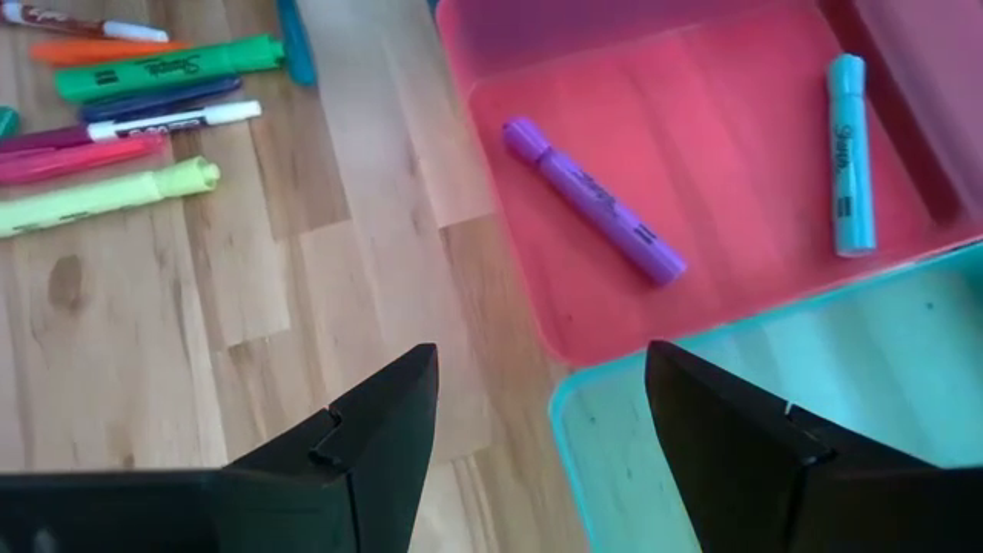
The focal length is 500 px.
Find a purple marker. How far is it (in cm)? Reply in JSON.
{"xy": [596, 200], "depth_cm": 26.4}
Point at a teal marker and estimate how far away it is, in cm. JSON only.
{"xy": [850, 151], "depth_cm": 27.3}
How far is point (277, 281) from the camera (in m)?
0.265
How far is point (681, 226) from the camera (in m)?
0.278
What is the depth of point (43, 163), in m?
0.265
